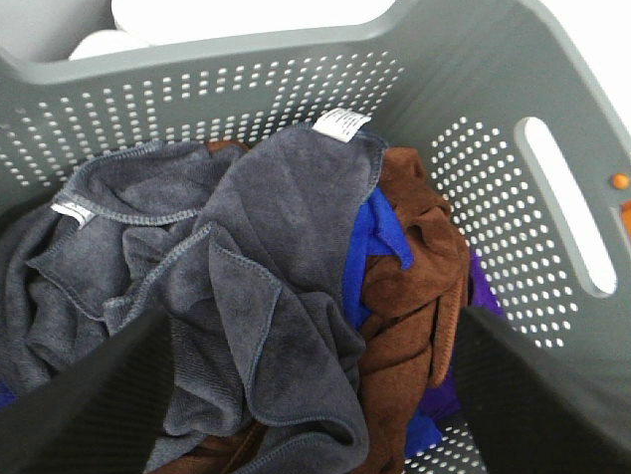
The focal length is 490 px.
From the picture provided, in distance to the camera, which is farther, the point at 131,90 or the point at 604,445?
the point at 131,90

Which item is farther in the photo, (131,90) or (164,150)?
(164,150)

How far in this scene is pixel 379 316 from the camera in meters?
0.349

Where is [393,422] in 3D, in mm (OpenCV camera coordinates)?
(47, 111, 302)

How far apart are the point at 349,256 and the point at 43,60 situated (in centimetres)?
29.9

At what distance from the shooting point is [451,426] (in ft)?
1.162

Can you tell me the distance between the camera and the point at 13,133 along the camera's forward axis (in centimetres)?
25.5

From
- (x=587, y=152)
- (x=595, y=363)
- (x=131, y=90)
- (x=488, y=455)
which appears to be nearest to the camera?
(x=488, y=455)

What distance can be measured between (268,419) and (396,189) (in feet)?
0.591

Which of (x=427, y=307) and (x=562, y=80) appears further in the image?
(x=427, y=307)

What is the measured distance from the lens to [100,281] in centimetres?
30.5

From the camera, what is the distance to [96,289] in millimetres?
303

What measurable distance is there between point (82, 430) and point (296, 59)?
24.4 cm

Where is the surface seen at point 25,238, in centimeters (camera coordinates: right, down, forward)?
(-18.0, 0.1, 30.6)

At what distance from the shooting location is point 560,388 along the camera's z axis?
8.3 centimetres

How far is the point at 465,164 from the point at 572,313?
0.126m

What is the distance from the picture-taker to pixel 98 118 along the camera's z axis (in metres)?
0.274

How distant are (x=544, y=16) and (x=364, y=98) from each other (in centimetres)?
12.6

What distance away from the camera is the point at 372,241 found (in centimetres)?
35.0

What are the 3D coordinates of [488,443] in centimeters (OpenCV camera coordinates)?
(3.6, 4.3, 10.6)

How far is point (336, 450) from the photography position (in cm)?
25.1

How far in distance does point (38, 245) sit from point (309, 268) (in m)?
0.170

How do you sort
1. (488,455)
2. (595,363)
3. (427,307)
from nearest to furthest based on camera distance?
(488,455) < (595,363) < (427,307)
